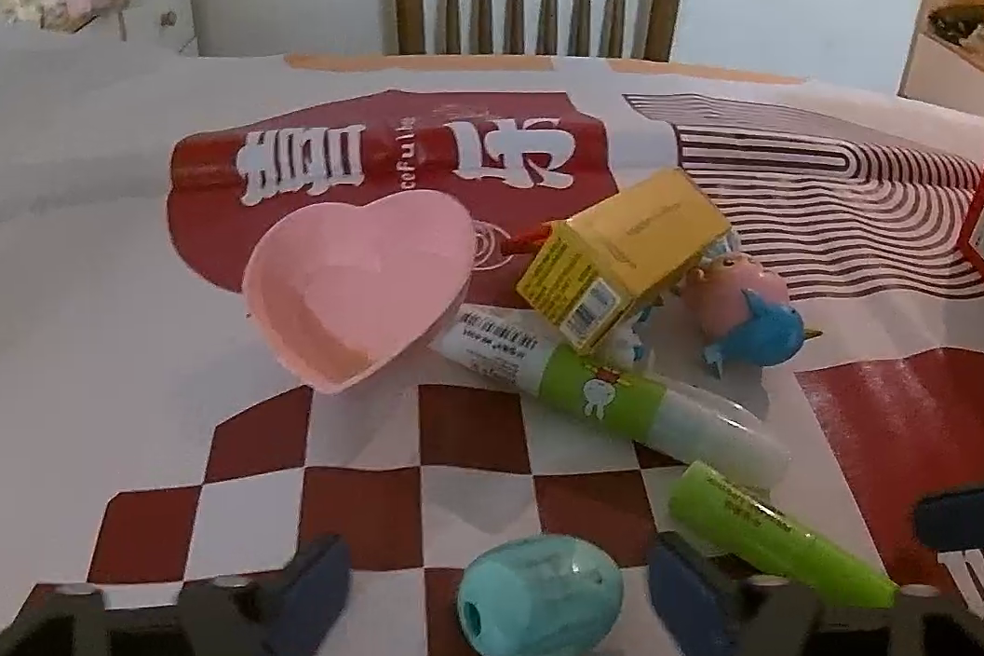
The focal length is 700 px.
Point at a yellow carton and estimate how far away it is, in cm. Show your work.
Position in the image: (607, 260)
Edge pixels: (585, 210), (655, 296)
Size in the image = √((655 − 585)² + (296 − 210)²) = 111 px
Real size ≈ 3.2 cm
Depth = focal length × real size / size in the image = 700 × 3.2 / 111 = 20.2 cm
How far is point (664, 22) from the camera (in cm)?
98.3
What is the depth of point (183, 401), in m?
0.212
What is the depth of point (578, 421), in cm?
21.4
